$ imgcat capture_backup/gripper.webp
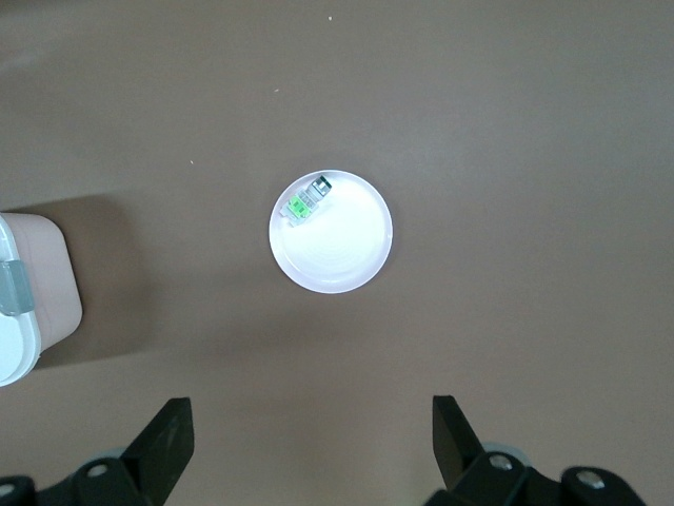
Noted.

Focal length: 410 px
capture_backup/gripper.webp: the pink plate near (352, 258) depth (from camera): 62.7 cm.
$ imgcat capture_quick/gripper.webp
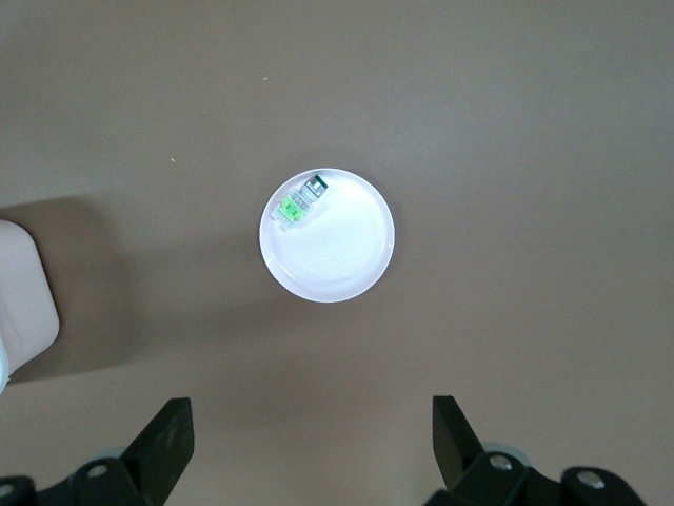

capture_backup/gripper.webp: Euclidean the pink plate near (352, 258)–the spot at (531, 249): 27.6 cm.
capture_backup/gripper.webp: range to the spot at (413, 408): 66.0 cm.
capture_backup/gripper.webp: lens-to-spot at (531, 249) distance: 62.5 cm.
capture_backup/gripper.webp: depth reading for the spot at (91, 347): 65.7 cm.
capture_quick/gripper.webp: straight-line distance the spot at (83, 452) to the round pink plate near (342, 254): 51.9 cm.
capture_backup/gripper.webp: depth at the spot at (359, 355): 65.0 cm.
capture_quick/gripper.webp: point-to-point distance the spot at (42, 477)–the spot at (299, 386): 44.4 cm.
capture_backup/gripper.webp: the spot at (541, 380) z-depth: 65.0 cm.
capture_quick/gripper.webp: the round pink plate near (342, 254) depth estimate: 57.4 cm.
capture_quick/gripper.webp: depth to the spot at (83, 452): 63.8 cm.
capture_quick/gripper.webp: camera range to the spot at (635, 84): 53.4 cm.
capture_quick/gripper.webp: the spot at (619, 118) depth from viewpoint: 54.2 cm.
